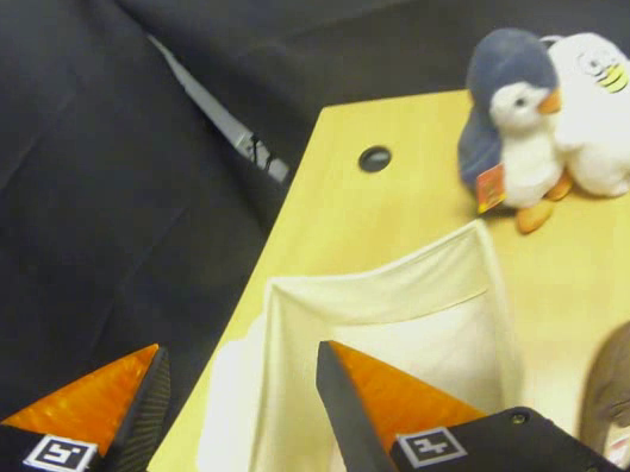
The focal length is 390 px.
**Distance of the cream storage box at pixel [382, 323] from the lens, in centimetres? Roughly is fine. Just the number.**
43

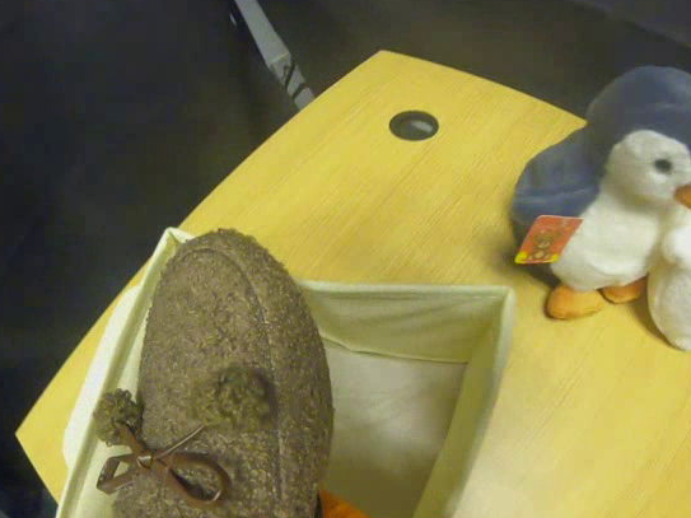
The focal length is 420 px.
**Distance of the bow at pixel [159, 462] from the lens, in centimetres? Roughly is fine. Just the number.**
10

